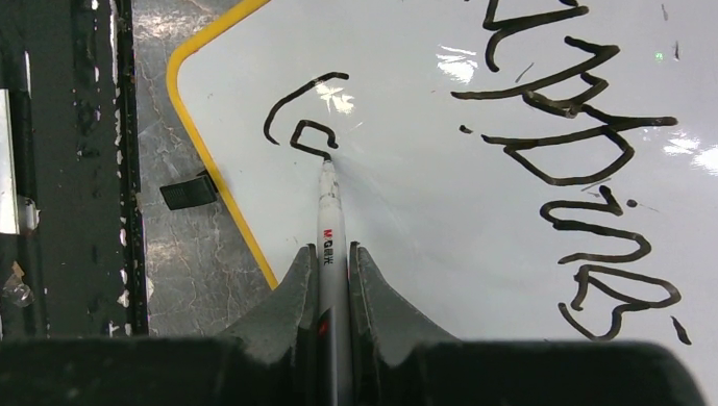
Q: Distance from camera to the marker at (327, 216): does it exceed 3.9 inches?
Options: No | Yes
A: Yes
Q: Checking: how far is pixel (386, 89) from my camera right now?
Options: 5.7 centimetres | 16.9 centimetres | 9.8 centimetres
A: 16.9 centimetres
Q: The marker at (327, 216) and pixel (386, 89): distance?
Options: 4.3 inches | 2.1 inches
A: 2.1 inches
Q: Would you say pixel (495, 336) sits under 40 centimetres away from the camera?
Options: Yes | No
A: Yes
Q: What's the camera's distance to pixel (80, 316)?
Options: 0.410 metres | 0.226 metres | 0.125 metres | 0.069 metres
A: 0.226 metres
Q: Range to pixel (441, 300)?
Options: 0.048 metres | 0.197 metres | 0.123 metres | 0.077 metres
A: 0.197 metres
